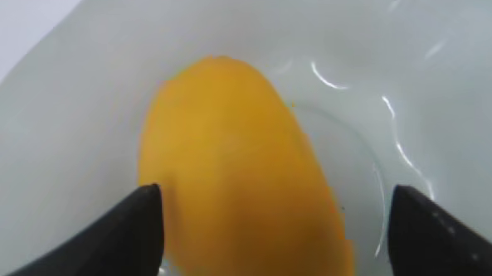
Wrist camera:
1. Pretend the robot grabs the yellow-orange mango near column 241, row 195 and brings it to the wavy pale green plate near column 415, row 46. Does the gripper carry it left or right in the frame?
right
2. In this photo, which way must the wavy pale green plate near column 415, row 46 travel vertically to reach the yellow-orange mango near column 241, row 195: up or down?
down
